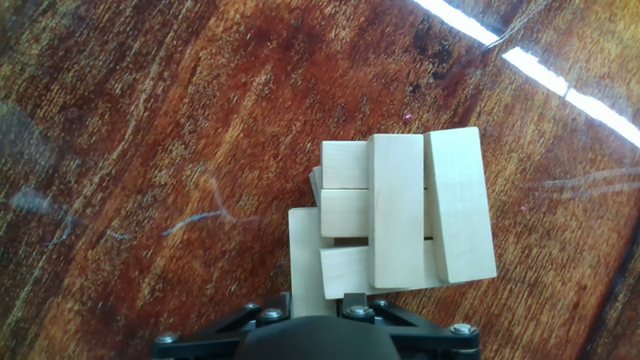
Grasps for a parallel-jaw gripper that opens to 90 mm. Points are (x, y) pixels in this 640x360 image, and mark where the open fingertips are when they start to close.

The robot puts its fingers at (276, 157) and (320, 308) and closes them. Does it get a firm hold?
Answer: No

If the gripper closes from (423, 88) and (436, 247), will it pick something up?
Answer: No

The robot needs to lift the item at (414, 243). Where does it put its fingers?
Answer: [[394, 128], [396, 291]]

